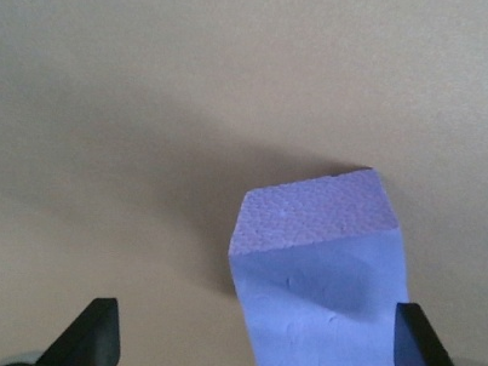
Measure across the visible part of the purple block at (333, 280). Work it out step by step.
Real size ≈ 5.6 cm
Endpoints: (240, 298), (404, 268)
Size in pixels = sqrt((404 - 240)^2 + (298 - 268)^2) = 167 px
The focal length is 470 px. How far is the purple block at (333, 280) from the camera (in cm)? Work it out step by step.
Depth = focal length * real size / size in pixels = 470 * 5.6 / 167 = 15.8 cm
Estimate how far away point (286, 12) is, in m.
0.192
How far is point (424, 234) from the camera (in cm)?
21.6
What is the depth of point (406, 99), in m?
0.200
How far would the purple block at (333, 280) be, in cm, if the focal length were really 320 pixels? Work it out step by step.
Depth = focal length * real size / size in pixels = 320 * 5.6 / 167 = 10.7 cm
